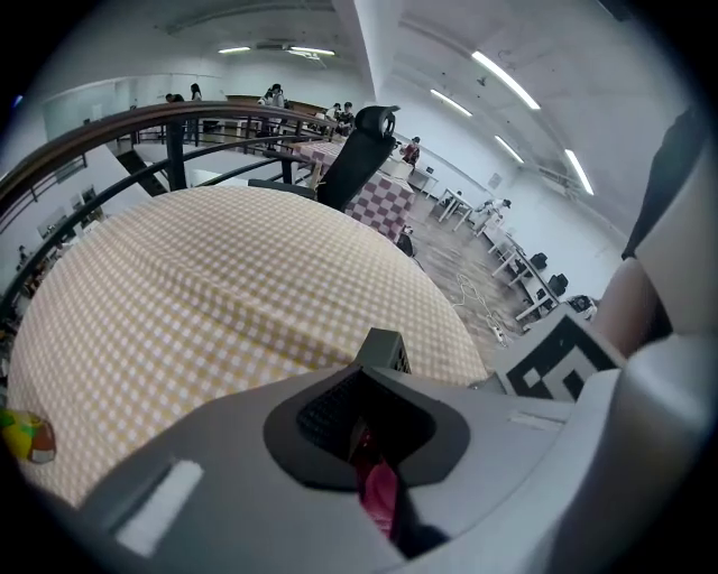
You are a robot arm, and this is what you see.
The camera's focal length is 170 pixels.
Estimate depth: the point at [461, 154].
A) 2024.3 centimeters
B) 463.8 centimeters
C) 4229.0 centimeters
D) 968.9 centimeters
B) 463.8 centimeters
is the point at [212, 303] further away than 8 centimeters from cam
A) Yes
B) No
A) Yes
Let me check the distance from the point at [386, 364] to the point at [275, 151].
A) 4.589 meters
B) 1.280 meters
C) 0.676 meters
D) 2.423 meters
B) 1.280 meters
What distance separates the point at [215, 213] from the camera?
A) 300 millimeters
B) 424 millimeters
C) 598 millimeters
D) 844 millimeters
A) 300 millimeters
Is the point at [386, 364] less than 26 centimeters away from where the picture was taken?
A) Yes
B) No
A) Yes
